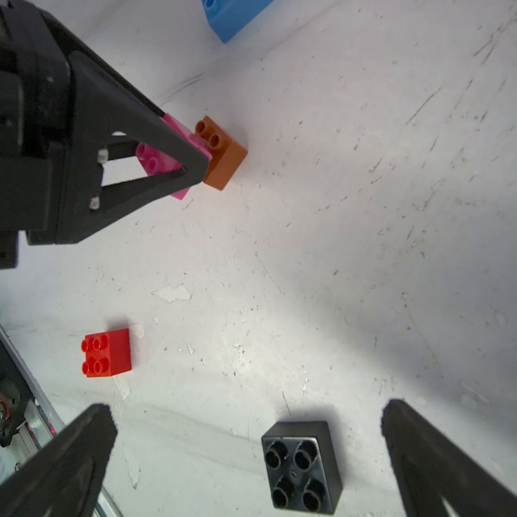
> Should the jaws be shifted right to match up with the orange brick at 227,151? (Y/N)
N.
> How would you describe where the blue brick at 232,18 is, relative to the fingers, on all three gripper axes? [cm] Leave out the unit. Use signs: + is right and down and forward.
[-0.9, -13.3, 18.4]
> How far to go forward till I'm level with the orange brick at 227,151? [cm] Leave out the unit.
13.0
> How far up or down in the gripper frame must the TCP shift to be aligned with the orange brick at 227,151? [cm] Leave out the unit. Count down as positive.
-5.9
